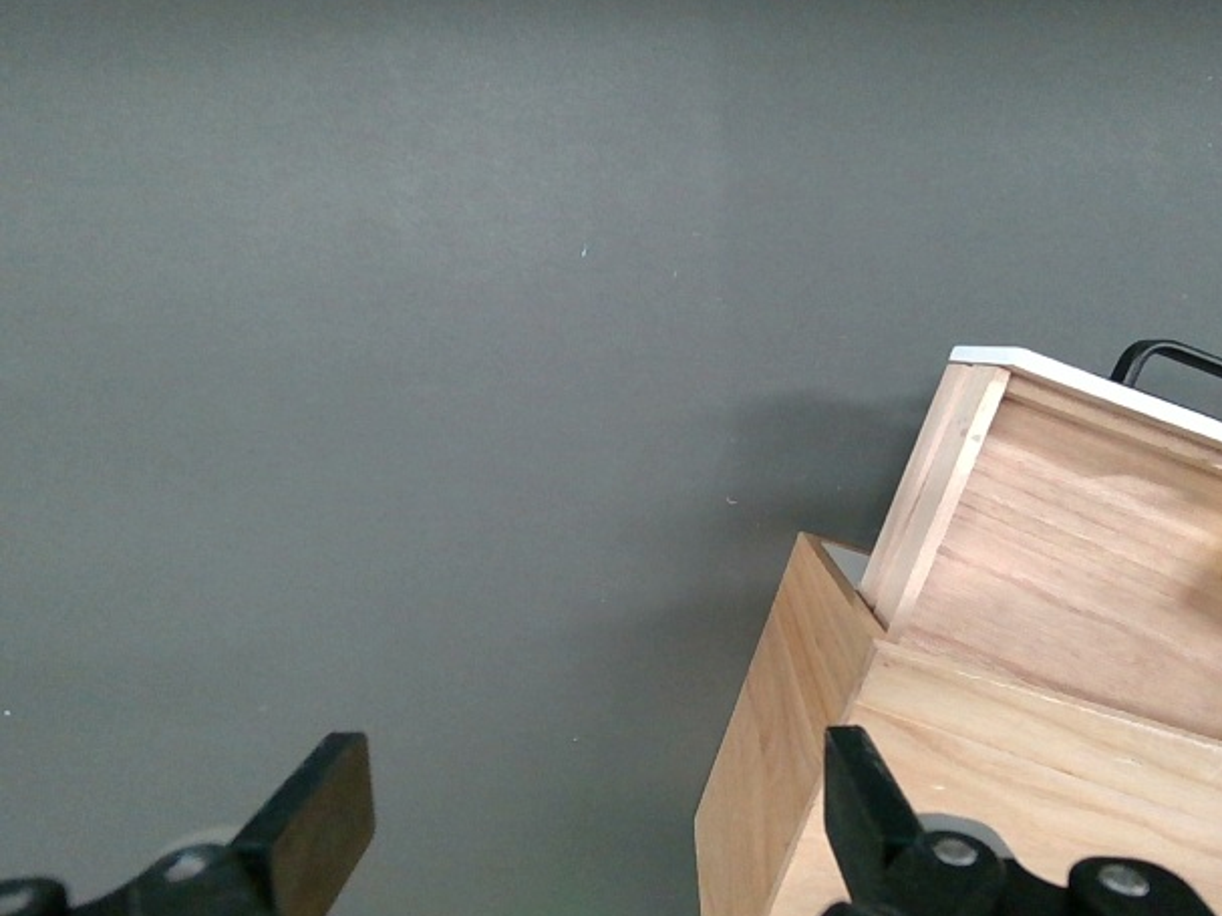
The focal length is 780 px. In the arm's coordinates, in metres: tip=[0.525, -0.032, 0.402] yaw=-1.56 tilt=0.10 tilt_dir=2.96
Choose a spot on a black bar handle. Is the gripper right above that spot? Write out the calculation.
Black bar handle: at (1134, 357)
Spot straight below the gripper: (647, 464)
Gap right in the image ≈ 0.258 m
Gap up in the image ≈ 0.077 m
Image right, in the arm's axes = (cos(yaw), sin(yaw)) = (cos(-1.56), sin(-1.56)) = (0.011, -1.000)
Image up, in the arm's axes = (-sin(yaw), cos(yaw)) = (1.000, 0.011)
Move = gap right × image right + gap up × image up = 0.258 × (0.011, -1.000) + 0.077 × (1.000, 0.011) = (0.080, -0.257) m
New position = tip + move = (0.525, -0.032) + (0.080, -0.257) = (0.605, -0.289) m
Distance to move = √(0.080² + (-0.257)²) = 0.269 m
Lined up (within 0.02 m)? 0.269 ≥ 0.02, so no
